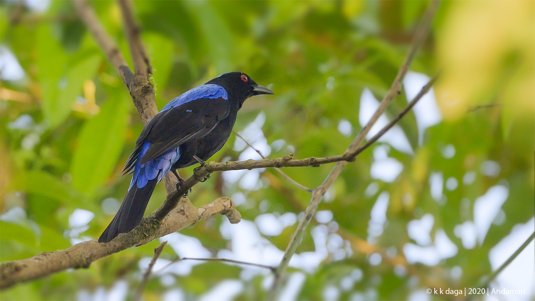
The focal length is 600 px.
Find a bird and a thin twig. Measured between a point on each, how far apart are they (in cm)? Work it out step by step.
Bird: pixel (180, 141), depth ≈ 62.5 cm
Thin twig: pixel (215, 260), depth ≈ 66.5 cm
Difference in the image plane ≈ 13.5 cm
Depth difference = 66.5 − 62.5 = 4.0 cm
Total distance = √(difference in the image plane² + depth difference²) = √(13.5² + 4.0²) = 14.1 cm
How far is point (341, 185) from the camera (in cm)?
93.3
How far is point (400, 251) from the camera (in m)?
0.98
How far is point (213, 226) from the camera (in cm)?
81.8
